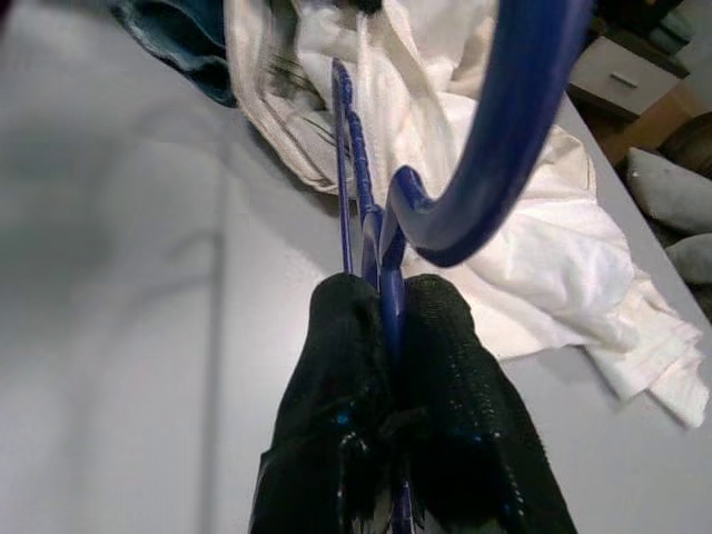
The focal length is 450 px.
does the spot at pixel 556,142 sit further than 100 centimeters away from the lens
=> no
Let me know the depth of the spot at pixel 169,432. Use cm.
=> about 20.5 centimeters
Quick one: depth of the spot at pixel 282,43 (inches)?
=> about 13.0 inches
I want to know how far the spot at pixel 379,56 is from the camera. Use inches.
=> about 12.4 inches
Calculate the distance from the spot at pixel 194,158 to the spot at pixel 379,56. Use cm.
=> about 14.6 centimeters
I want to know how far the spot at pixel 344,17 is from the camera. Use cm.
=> about 31.0 centimeters
